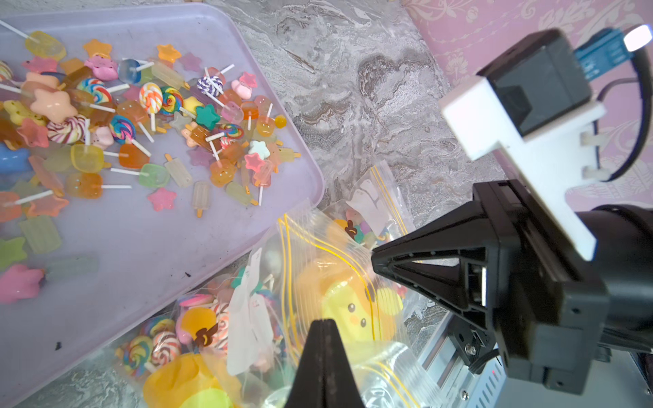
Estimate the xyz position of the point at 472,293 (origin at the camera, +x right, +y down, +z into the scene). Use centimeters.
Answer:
(9.3, 5.4, 14.3)

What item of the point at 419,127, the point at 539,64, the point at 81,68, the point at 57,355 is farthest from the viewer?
the point at 419,127

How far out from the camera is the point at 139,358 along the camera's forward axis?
171mm

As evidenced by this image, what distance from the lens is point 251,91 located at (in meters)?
0.281

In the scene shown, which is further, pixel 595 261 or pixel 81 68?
pixel 81 68

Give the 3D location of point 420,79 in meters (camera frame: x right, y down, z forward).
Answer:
(0.189, -0.220, 0.446)

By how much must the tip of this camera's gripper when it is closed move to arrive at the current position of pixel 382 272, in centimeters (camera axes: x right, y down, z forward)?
(4.4, 0.1, 7.9)

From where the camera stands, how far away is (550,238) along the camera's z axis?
0.113 meters

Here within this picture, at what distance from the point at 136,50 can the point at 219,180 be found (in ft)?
0.515

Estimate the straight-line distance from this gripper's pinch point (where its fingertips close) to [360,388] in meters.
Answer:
0.145

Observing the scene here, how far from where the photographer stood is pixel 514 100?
0.305 feet

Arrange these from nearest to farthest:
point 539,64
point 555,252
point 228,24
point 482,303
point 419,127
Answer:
point 539,64 → point 555,252 → point 482,303 → point 228,24 → point 419,127

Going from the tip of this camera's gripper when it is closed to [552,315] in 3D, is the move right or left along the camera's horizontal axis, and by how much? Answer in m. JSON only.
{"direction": "right", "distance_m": 0.100}

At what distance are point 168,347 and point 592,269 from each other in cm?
25.7

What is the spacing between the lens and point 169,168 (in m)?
0.224

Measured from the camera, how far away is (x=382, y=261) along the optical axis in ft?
0.559

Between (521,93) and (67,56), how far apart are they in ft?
1.149

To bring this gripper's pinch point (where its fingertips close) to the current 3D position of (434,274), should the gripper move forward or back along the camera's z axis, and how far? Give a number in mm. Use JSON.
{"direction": "forward", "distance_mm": 71}

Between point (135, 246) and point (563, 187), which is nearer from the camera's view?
point (563, 187)

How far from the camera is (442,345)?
12.12 inches

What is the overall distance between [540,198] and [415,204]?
9.99 inches

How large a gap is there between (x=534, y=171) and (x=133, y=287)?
28.1cm

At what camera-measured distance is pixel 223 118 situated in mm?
250

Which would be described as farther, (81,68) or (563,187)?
(81,68)

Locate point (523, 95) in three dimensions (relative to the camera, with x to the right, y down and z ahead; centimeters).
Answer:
(8.0, -3.9, 9.2)

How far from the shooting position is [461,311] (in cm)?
14.9

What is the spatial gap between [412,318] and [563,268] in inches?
9.06
